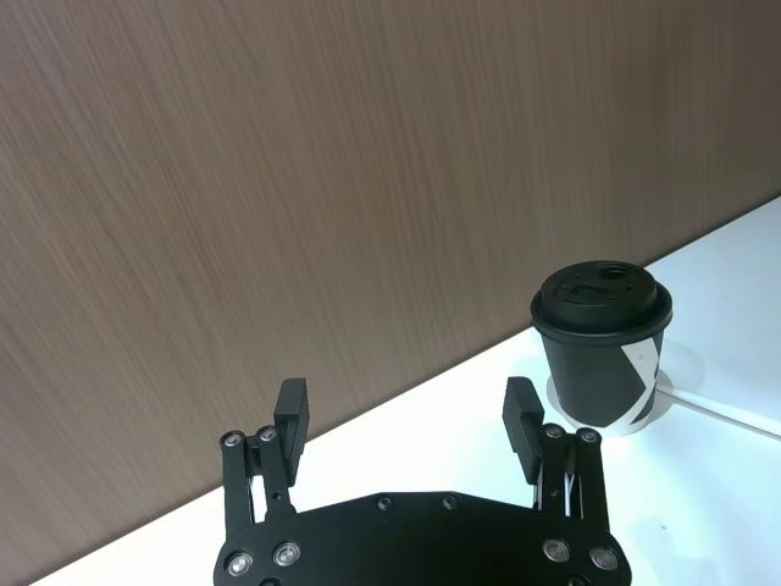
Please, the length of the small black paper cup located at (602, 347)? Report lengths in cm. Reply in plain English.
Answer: 11.7 centimeters or so.
